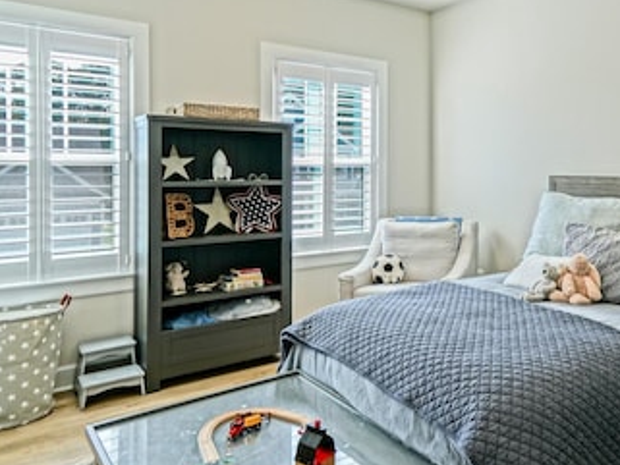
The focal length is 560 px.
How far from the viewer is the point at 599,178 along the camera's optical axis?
3.21 meters

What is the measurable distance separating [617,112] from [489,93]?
1138mm

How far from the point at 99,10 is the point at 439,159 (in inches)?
105

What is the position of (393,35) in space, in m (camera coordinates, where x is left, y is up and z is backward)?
(-0.69, 1.62, -4.50)

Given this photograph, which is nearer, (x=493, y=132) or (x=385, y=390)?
(x=385, y=390)

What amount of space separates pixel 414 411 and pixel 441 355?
20cm

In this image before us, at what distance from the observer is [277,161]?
4.05 meters

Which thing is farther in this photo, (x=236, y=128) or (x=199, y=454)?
(x=236, y=128)

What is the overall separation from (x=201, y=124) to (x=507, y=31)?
7.36 feet

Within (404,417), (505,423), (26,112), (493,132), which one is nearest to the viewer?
(505,423)

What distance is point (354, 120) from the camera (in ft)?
14.6

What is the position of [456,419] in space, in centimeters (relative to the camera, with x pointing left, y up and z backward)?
(-41, -51, -154)

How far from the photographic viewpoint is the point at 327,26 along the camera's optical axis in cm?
423

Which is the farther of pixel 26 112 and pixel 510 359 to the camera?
pixel 26 112

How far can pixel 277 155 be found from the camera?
4045 millimetres

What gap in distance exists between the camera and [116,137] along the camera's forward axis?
370 centimetres

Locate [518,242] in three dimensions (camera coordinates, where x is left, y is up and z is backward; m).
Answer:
(-1.53, -0.08, -3.95)

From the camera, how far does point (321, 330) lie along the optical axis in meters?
2.36

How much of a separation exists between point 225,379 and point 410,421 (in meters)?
2.13

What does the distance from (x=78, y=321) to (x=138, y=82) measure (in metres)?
1.46

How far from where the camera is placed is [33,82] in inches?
137

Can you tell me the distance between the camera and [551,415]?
1.50 metres

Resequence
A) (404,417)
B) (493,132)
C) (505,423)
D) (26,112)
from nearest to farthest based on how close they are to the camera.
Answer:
(505,423) → (404,417) → (26,112) → (493,132)
